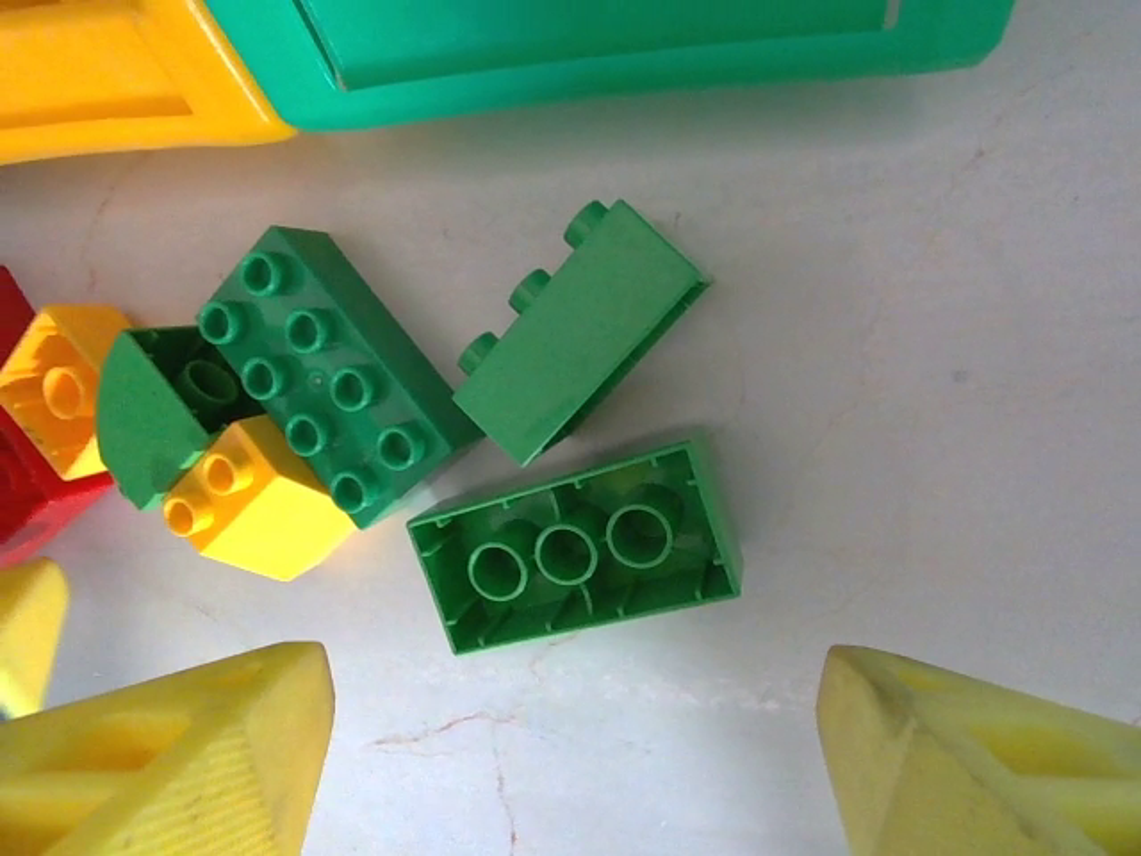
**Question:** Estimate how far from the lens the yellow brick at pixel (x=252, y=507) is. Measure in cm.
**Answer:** That's 15.4 centimeters.

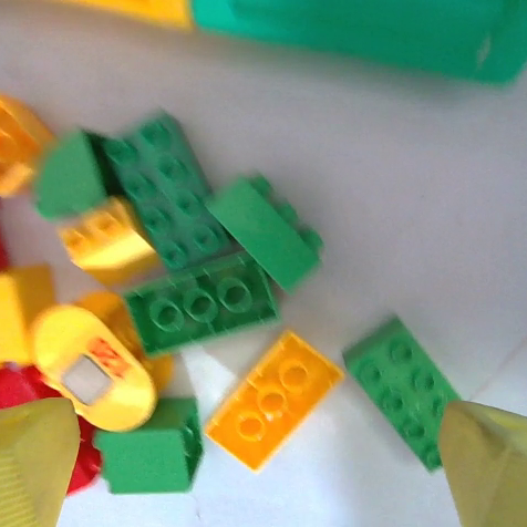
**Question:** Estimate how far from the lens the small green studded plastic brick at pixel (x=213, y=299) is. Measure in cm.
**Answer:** That's 18.9 centimeters.

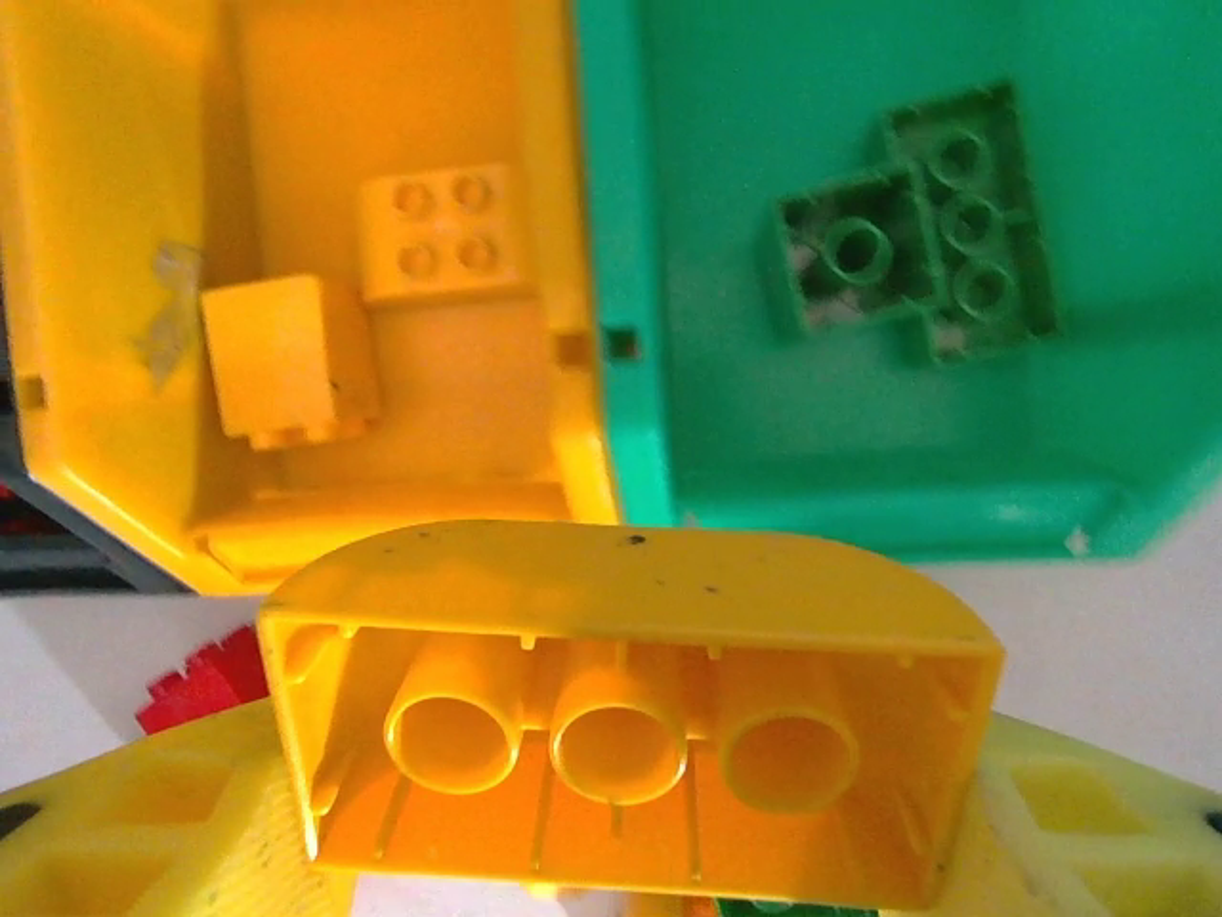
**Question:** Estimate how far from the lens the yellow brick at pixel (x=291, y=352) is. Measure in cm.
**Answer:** That's 19.2 centimeters.

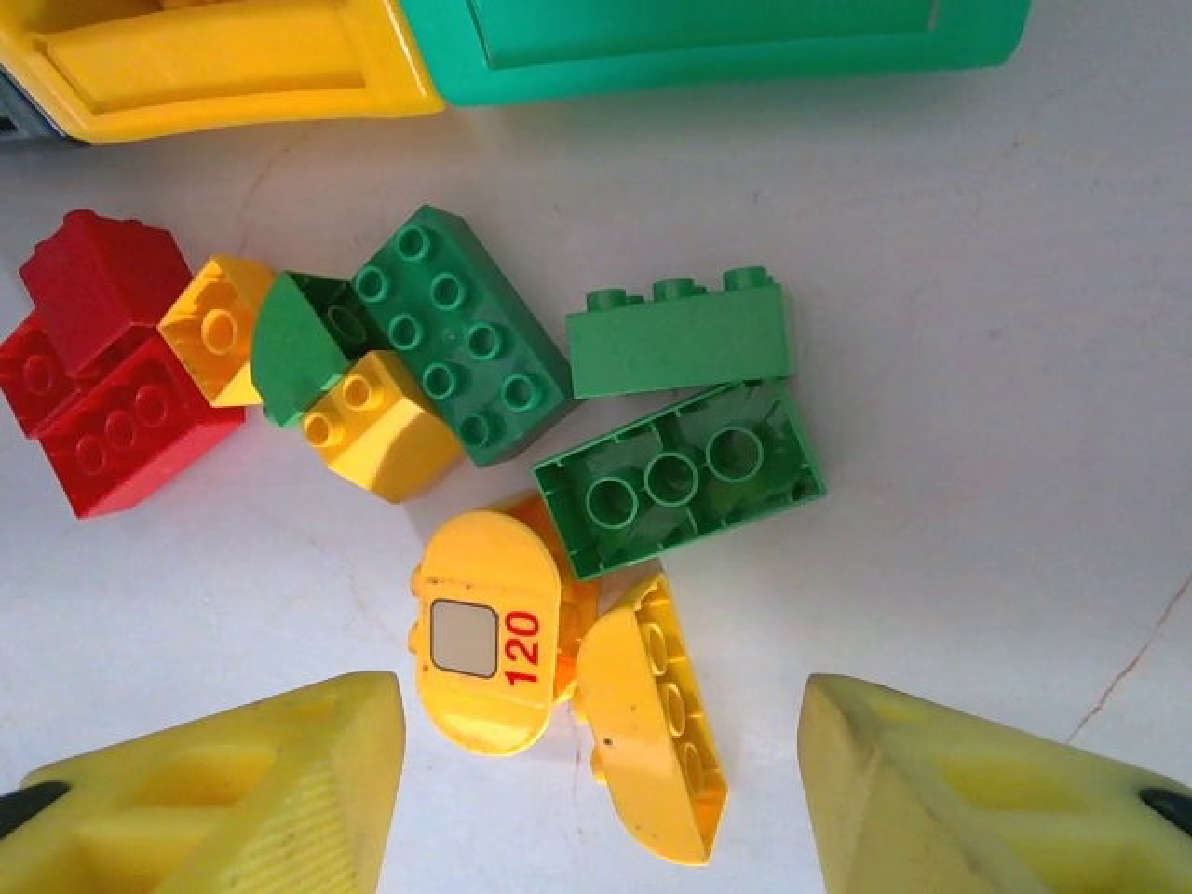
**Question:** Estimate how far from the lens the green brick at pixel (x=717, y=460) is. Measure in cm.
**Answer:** That's 16.9 centimeters.

